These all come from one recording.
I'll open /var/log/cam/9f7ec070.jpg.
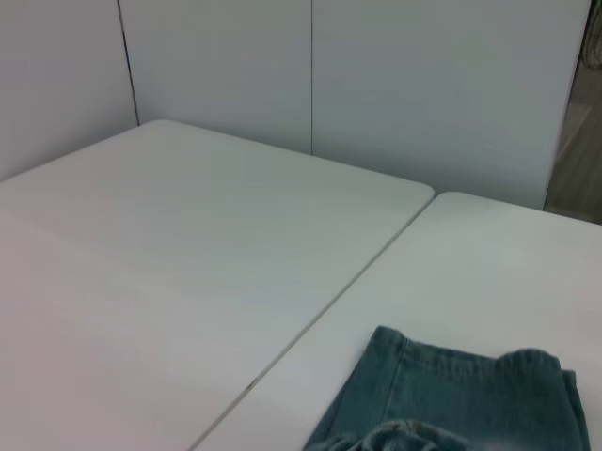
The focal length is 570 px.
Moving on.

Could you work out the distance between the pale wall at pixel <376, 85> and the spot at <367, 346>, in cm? Approximately 47.7 centimetres.
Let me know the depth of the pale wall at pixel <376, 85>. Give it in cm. Approximately 90.3 centimetres.
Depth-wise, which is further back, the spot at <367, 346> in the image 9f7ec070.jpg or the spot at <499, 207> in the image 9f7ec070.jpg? The spot at <499, 207> in the image 9f7ec070.jpg.
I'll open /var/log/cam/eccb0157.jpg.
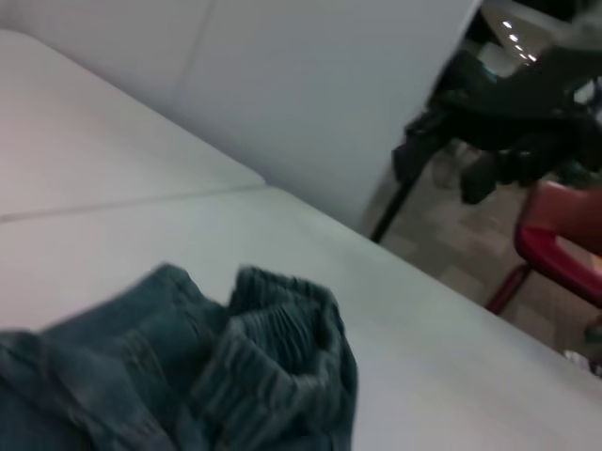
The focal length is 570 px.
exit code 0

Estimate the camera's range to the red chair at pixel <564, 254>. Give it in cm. Approximately 147.3 centimetres.
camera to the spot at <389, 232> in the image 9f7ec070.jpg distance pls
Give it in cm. Approximately 77.2 centimetres.
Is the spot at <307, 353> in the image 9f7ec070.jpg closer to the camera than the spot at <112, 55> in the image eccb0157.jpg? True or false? True.
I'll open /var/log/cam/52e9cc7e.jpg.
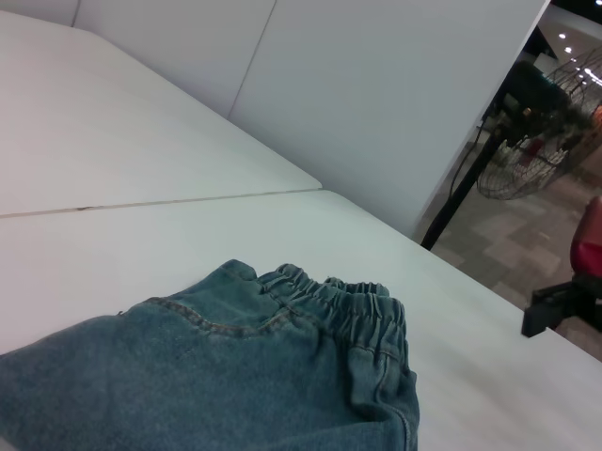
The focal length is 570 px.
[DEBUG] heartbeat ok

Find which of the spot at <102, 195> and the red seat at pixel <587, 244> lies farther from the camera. The red seat at pixel <587, 244>.
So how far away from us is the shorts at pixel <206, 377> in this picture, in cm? Approximately 36.7 centimetres.
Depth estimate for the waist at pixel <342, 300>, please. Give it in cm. Approximately 49.1 centimetres.
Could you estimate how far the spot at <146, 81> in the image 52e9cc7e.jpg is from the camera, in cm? Approximately 99.3 centimetres.
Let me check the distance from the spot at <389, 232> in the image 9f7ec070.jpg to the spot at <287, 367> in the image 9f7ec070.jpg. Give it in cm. Approximately 28.6 centimetres.
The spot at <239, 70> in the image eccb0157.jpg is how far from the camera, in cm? Approximately 95.2 centimetres.
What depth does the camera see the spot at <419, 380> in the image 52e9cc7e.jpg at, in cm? Approximately 49.9 centimetres.
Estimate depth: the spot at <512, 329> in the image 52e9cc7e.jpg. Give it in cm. Approximately 71.4 centimetres.
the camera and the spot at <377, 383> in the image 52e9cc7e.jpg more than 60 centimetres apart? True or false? False.
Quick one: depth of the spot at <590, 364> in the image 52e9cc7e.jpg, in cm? Approximately 72.8 centimetres.
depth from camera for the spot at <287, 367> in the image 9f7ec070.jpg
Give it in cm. Approximately 55.6 centimetres.
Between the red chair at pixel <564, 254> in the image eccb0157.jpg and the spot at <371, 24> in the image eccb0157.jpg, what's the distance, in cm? Approximately 91.8 centimetres.
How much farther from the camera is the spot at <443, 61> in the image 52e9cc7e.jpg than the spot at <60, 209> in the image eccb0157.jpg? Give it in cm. 32.0 centimetres.
